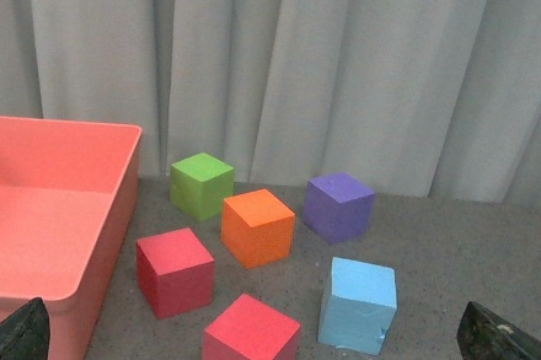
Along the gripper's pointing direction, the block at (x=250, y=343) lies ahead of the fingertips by 216 mm.
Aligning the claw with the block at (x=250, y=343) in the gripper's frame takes 27 mm right and 210 mm down.
